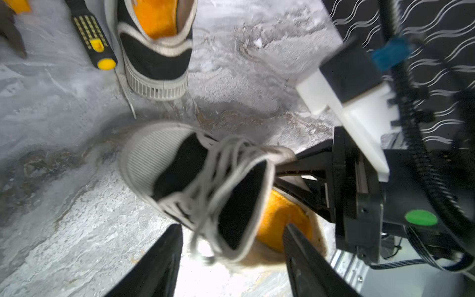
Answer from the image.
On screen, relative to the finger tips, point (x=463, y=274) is lower.
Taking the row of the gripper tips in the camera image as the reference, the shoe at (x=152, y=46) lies above it.
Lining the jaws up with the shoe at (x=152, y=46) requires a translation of 8 cm to the left and 9 cm up.
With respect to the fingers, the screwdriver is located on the left.
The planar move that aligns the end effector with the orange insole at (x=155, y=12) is 10 cm to the left and 13 cm up.
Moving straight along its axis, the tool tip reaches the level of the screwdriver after 15 cm.
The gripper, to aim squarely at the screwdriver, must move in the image up.
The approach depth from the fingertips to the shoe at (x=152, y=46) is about 12 cm.
